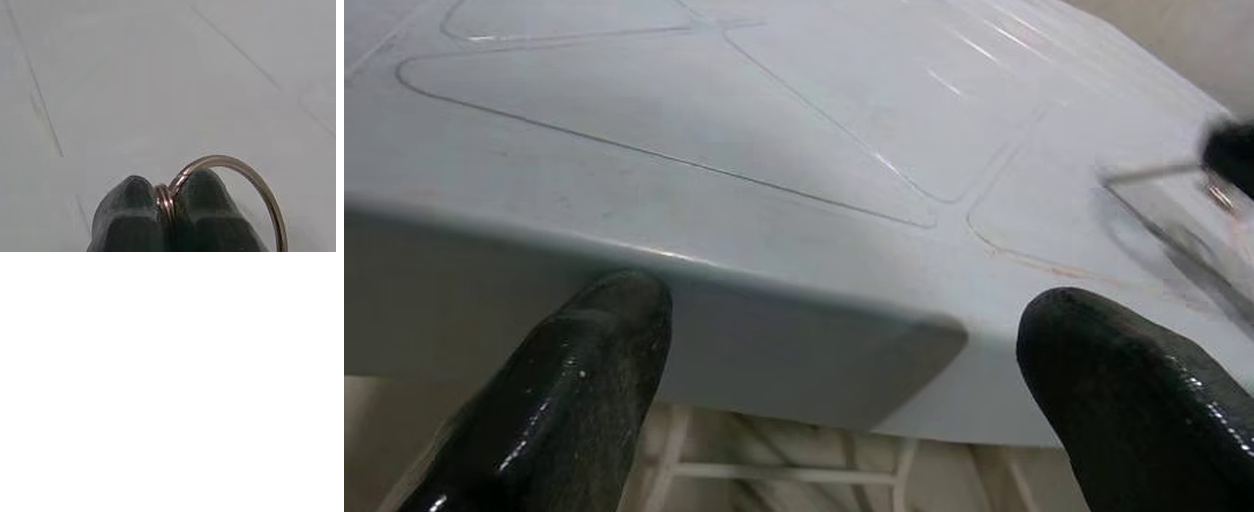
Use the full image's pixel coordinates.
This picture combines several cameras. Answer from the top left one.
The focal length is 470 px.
Which is closer: point (125, 69), point (299, 10)? Use a full sentence.
=> Of the two, point (125, 69) and point (299, 10), the one nearest the camera is point (125, 69).
Which is closer: point (200, 217), point (16, 99)? Use a full sentence.
=> Of the two, point (200, 217) and point (16, 99), the one nearest the camera is point (200, 217).
Which is closer: point (230, 128), point (76, 198)? Use a full sentence.
=> Of the two, point (230, 128) and point (76, 198), the one nearest the camera is point (76, 198).
Distance between point (125, 69) and point (299, 10) please
Use a full sentence.
=> From point (125, 69) to point (299, 10) it is 5.0 inches.
If you stretched a string from point (16, 99) straight to point (76, 198), how long would it be? Tell me briefly.
=> Straight-line distance, point (16, 99) to point (76, 198): 2.8 inches.
i need the depth for point (64, 50)
Use a full sentence.
=> The camera sees point (64, 50) at a depth of 9.7 inches.
